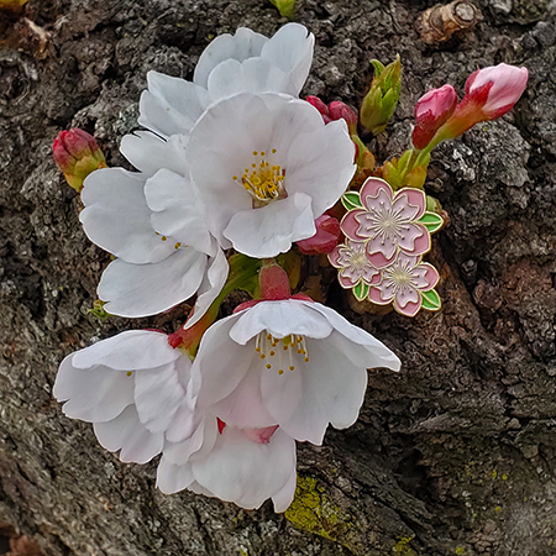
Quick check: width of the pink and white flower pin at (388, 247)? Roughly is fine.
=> 2 centimetres
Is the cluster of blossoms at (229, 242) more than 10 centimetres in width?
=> No
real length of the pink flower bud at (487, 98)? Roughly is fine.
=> 2 centimetres
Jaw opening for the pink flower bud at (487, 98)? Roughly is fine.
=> 1 centimetre
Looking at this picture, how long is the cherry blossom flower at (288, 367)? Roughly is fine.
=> 4 centimetres
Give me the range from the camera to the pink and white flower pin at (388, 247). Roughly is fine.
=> 17 centimetres
